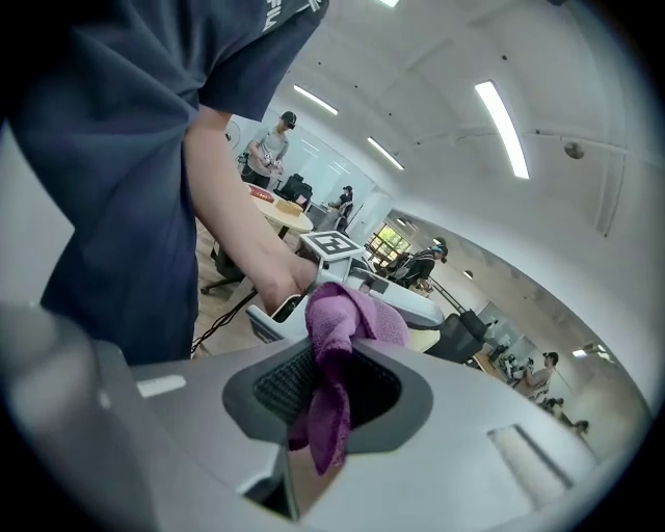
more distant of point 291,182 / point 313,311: point 291,182
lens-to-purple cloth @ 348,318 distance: 100 mm
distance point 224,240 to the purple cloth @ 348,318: 169 mm
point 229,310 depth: 383 mm
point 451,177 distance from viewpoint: 3363 mm
